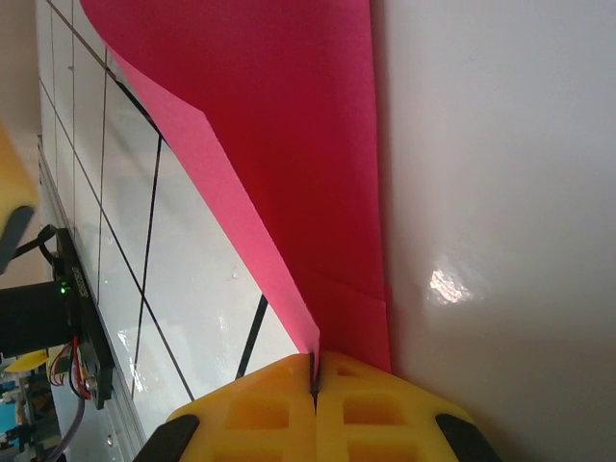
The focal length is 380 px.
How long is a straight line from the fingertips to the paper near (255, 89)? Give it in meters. 0.069 m
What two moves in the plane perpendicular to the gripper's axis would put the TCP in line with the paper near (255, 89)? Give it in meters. 0.014 m to the left; 0.064 m up
